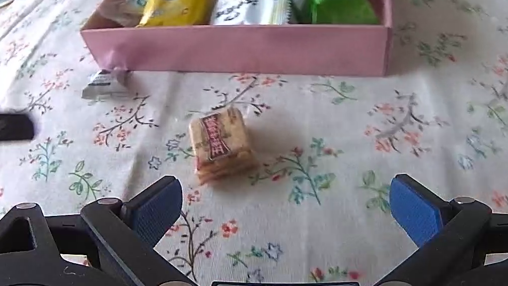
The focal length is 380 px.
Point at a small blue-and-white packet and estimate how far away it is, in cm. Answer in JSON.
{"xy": [103, 85], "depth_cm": 27.7}
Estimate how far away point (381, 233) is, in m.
0.186
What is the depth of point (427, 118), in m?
0.235
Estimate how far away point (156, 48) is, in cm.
28.1
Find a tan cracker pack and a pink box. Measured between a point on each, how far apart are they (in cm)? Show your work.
Tan cracker pack: pixel (221, 145), depth ≈ 21.6 cm
Pink box: pixel (235, 49), depth ≈ 27.0 cm
Gap across the image ≈ 6.2 cm
Depth gap = 27.0 − 21.6 = 5.4 cm
Distance = √(gap across the image² + depth gap²) = √(6.2² + 5.4²) = 8.2 cm
